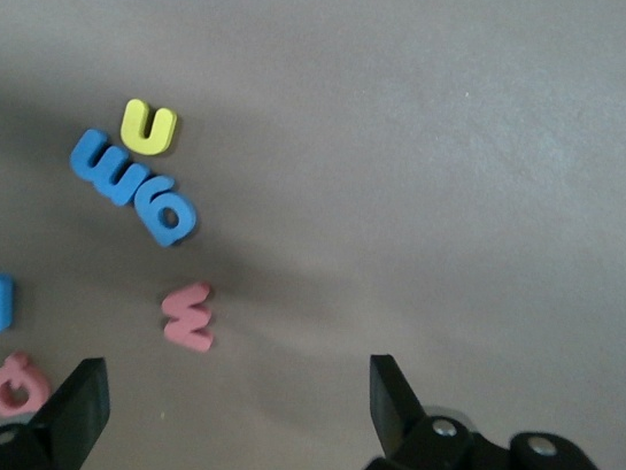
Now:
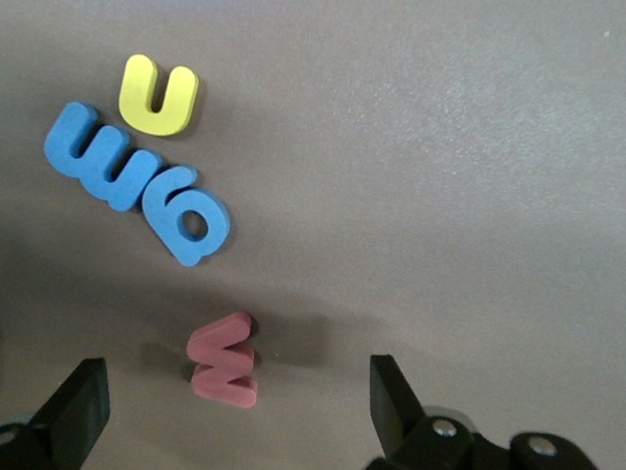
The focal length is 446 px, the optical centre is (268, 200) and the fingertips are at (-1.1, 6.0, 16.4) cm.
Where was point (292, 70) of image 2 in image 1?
[254, 104]
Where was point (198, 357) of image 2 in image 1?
[169, 313]
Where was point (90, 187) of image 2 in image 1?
[99, 188]
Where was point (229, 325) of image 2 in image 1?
[192, 290]
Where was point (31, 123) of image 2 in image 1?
[62, 142]
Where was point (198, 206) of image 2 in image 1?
[172, 204]
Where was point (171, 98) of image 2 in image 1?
[156, 129]
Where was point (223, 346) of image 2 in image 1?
[187, 305]
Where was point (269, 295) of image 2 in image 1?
[224, 269]
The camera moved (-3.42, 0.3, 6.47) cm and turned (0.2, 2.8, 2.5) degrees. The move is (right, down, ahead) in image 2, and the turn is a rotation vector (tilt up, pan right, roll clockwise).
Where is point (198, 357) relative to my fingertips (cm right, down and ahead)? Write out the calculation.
Match in image 1: (169, 313)
Lens distortion: small
Without the rotation = (169, 313) rotated by (-0.2, -2.8, -2.5) degrees = (151, 321)
Disparity in x = 151 - 198 = -47 px
Pixels from centre = 151 - 268 = -117 px
Depth = (focal length · move right - pixels from centre · move ahead) / disparity = (446 · (-3.42) - (-117) · 6.47) / (-47) = (-1525.32 - (-756.99)) / (-47) = -768.33 / (-47) = 16.3 cm
Right of the camera = (x - centre x) · depth / focal length = (198 - 268) · 16.3 / 446 = -2.6 cm
Down from the camera = (y - centre y) · depth / focal length = (357 - 200) · 16.3 / 446 = 5.7 cm
From the fingertips = (right, down, depth) - fingertips = (-2.6, 5.7, 16.3) - (-1.1, 6.0, 16.4) = (-1.5, -0.3, -0.1) cm
Would the fingertips close on that exact spot? yes
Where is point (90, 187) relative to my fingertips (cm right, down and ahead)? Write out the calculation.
Match in image 1: (99, 188)
Lens distortion: small
Without the rotation = (99, 188) rotated by (-0.2, -2.8, -2.5) degrees = (73, 197)
Disparity in x = 73 - 90 = -17 px
Pixels from centre = 73 - 268 = -195 px
Depth = (focal length · move right - pixels from centre · move ahead) / disparity = (446 · (-3.42) - (-195) · 6.47) / (-17) = (-1525.32 - (-1261.65)) / (-17) = -263.67 / (-17) = 15.5 cm
Right of the camera = (x - centre x) · depth / focal length = (90 - 268) · 15.5 / 446 = -6.2 cm
Down from the camera = (y - centre y) · depth / focal length = (187 - 200) · 15.5 / 446 = -0.5 cm
From the fingertips = (right, down, depth) - fingertips = (-6.2, -0.5, 15.5) - (-1.1, 6.0, 16.4) = (-5.1, -6.5, -0.9) cm
Would the fingertips close on that exact spot? no
